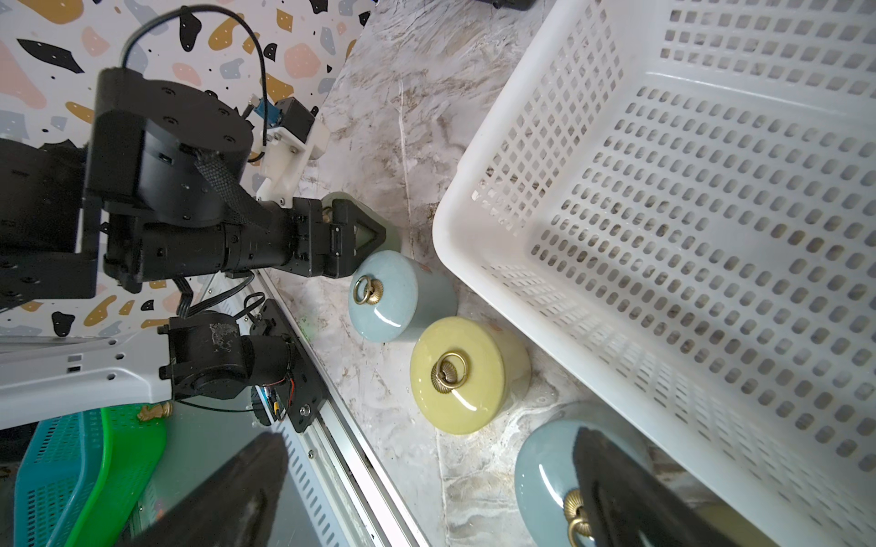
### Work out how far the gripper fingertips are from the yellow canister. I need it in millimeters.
123 mm

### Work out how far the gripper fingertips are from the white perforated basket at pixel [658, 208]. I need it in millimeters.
262 mm

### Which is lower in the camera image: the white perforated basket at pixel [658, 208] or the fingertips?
the fingertips

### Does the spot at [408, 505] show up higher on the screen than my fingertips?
no

